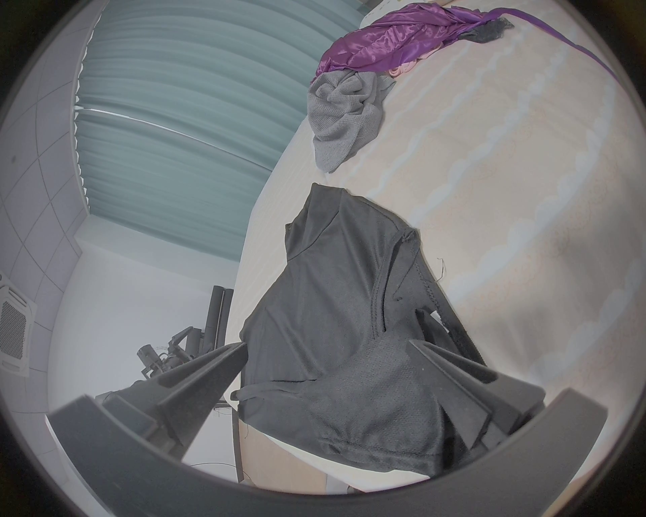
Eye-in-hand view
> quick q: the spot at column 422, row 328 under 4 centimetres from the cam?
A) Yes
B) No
B
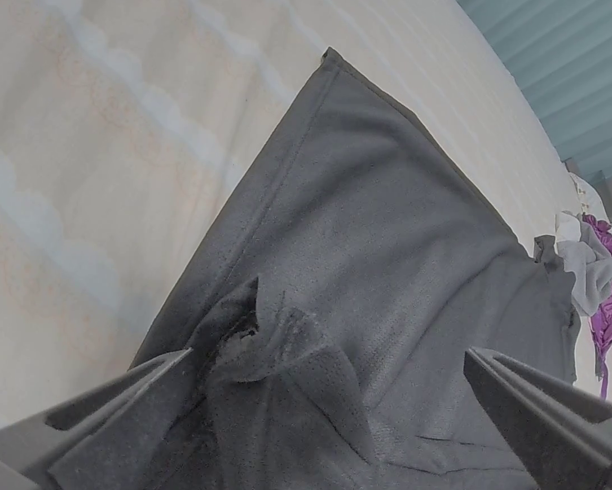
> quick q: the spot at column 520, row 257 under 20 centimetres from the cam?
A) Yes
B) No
B
